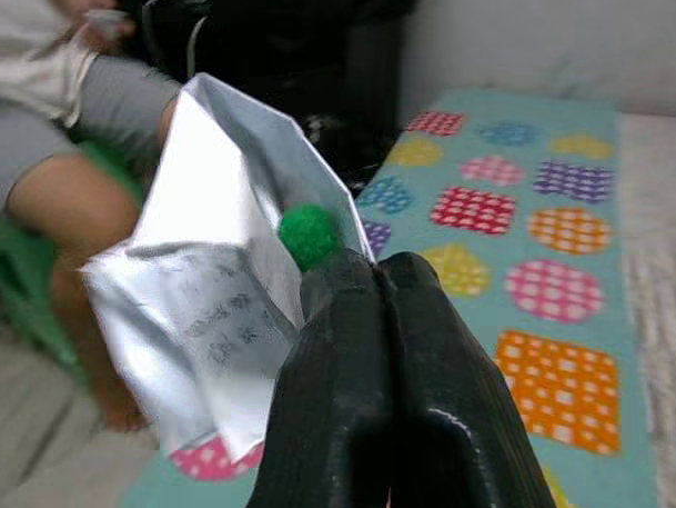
Camera distance of the small green pom-pom at [310, 236]?

about 0.116 m

Camera distance of the point at [19, 302]?

about 0.964 m

Camera distance of the point at [254, 352]?

about 0.101 m

Camera distance of the point at [528, 279]?

about 0.653 m

Camera distance of the point at [478, 286]?

about 0.646 m

Camera distance of the point at [508, 334]?

about 0.578 m

